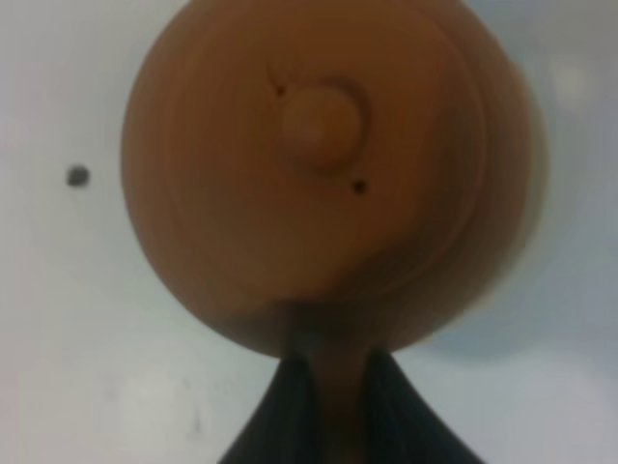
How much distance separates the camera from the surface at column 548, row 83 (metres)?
roughly 0.188 meters

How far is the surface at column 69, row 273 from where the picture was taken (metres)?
roughly 0.191 meters

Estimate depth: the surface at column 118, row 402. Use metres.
roughly 0.192 meters

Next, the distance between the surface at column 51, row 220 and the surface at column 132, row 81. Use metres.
roughly 0.051 meters

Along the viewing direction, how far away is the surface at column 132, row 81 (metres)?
roughly 0.188 meters

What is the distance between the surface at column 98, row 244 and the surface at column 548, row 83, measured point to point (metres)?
roughly 0.152 meters

